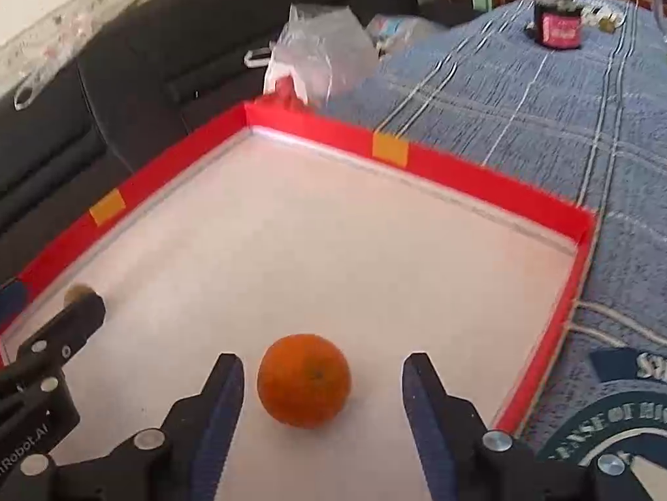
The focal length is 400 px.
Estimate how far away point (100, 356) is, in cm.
18.9
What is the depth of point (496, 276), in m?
0.180
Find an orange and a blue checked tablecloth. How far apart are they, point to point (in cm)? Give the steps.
Orange: pixel (303, 380), depth ≈ 13.3 cm
Blue checked tablecloth: pixel (651, 159), depth ≈ 20.6 cm
Gap across the image ≈ 26.5 cm
Depth gap = 20.6 − 13.3 = 7.3 cm
Straight-line distance = √(gap across the image² + depth gap²) = √(26.5² + 7.3²) = 27.5 cm
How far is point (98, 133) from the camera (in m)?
0.838
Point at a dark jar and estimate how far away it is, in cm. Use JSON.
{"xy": [560, 19], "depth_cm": 31.0}
